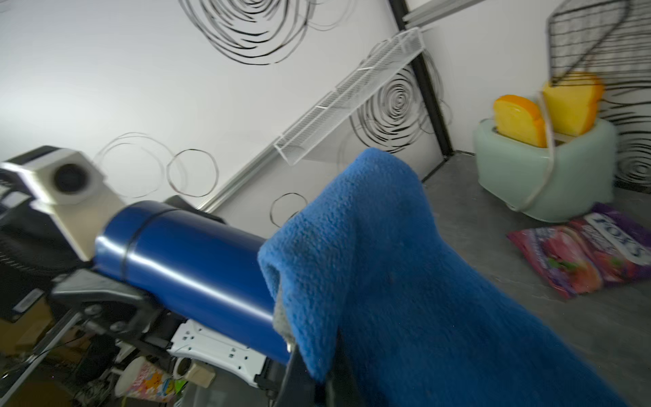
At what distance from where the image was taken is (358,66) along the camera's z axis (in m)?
0.64

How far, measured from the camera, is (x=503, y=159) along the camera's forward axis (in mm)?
477

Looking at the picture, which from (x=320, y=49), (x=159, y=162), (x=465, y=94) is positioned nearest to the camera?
(x=159, y=162)

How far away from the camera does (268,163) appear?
0.65m

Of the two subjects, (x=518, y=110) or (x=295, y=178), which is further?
(x=295, y=178)

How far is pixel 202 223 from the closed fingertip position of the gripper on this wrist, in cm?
11.2

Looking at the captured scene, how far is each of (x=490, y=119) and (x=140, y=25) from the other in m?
0.79

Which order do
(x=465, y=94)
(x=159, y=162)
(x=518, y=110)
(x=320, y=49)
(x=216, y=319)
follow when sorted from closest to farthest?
(x=216, y=319) < (x=518, y=110) < (x=159, y=162) < (x=320, y=49) < (x=465, y=94)

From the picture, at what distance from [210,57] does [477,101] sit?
2.282ft

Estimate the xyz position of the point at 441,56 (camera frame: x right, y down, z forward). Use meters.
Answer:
(0.341, -0.376, 0.629)

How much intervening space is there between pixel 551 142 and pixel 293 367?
0.53 meters

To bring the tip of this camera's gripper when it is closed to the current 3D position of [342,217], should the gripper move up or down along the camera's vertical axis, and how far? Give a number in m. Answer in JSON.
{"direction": "up", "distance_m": 0.045}

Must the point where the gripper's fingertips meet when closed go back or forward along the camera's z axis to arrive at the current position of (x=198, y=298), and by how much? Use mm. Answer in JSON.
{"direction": "forward", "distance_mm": 43}

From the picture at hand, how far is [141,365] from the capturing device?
72.6 centimetres

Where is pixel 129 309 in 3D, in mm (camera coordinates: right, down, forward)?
(-146, 77, 176)

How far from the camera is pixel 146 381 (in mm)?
712

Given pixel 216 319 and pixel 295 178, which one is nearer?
pixel 216 319

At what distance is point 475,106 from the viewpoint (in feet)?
2.09

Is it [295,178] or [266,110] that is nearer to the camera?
[266,110]

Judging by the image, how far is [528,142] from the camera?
0.43m

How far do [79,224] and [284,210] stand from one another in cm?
53.6

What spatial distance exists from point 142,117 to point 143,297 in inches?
20.70

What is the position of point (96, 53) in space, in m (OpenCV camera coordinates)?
(-0.447, -0.280, 0.456)

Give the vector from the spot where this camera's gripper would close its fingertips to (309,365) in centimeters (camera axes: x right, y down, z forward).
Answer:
(-0.3, -0.7, -3.0)

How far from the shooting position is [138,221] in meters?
0.16

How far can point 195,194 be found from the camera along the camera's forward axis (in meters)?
0.60

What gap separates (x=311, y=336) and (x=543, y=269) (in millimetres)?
538
